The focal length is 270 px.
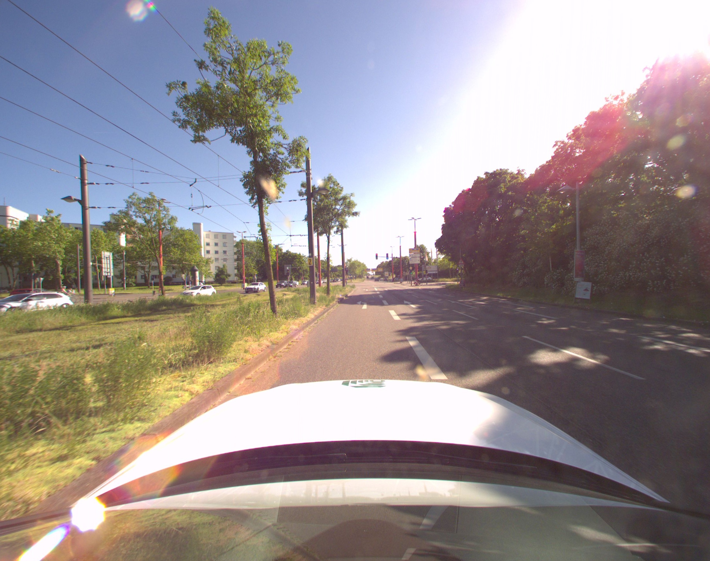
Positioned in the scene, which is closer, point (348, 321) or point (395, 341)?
point (395, 341)

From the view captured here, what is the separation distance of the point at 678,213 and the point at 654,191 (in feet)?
5.29

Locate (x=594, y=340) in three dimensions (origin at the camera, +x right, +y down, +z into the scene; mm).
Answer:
(5639, 1458, 6394)

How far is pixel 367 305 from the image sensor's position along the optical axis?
15789mm

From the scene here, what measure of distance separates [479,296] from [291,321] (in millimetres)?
18369

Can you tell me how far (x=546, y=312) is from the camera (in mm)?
11635

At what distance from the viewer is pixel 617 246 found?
15415 mm

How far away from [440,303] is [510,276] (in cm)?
1453

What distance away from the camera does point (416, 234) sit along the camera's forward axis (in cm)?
5019

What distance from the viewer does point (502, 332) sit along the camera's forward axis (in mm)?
7465

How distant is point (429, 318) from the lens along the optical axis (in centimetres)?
1031

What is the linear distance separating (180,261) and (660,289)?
79.7 m

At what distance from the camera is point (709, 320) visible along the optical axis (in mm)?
8004

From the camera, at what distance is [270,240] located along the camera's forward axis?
830 cm

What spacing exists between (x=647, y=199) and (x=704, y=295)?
240 inches

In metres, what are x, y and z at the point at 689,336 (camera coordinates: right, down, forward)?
(8.38, 1.44, 6.76)

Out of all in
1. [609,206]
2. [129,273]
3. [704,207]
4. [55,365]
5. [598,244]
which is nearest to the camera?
[55,365]

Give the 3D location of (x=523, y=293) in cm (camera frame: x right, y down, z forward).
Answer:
(1224, 110, 1992)

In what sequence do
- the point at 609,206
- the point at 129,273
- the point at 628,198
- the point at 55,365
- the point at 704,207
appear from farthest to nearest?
1. the point at 129,273
2. the point at 609,206
3. the point at 628,198
4. the point at 704,207
5. the point at 55,365

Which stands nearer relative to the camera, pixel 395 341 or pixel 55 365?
pixel 55 365

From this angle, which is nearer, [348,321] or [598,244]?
[348,321]

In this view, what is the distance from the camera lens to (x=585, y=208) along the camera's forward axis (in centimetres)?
1854

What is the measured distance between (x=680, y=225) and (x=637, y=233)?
1.73 meters
